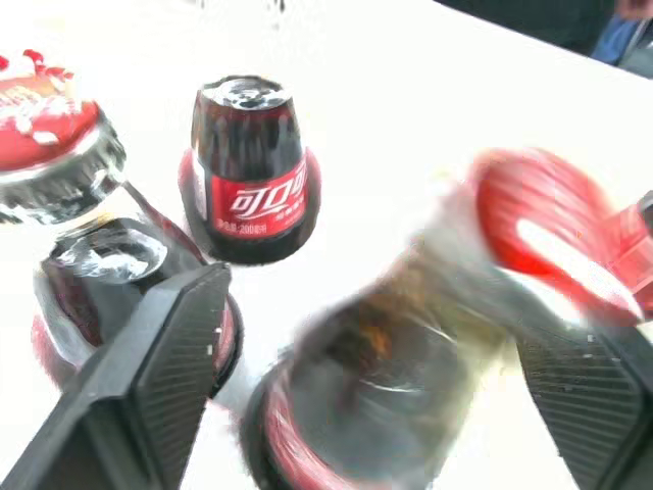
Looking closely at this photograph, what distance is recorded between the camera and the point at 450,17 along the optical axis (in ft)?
1.618

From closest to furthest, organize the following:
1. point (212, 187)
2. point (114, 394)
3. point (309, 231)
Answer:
point (114, 394), point (212, 187), point (309, 231)

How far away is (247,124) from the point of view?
0.420 feet

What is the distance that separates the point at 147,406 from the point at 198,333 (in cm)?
2.0

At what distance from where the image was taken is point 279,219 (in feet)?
0.509

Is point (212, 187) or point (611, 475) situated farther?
point (212, 187)

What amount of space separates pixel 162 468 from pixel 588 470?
0.234 feet

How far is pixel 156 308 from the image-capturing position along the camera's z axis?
0.071 meters

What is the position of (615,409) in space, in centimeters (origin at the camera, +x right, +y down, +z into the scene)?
(4.7, 2.7, 6.5)

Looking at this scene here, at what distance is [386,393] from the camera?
92 mm

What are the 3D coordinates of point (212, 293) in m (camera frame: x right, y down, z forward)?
(-0.025, 0.010, 0.089)

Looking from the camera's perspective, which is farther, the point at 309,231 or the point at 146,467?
the point at 309,231

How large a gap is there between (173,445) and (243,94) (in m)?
0.104

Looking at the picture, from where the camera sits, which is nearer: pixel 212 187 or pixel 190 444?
pixel 190 444

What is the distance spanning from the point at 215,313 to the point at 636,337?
7.8cm

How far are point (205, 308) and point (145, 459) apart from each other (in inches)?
1.19

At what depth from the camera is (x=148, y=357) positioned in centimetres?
6.2

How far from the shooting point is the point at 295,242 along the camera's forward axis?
0.565 feet

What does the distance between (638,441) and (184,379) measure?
0.076m

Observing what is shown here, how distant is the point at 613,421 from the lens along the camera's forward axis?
66 millimetres

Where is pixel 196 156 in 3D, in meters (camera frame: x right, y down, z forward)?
(-0.043, -0.030, 0.133)

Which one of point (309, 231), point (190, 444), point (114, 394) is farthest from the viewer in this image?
point (309, 231)

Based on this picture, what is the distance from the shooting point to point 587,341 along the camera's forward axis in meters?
0.062
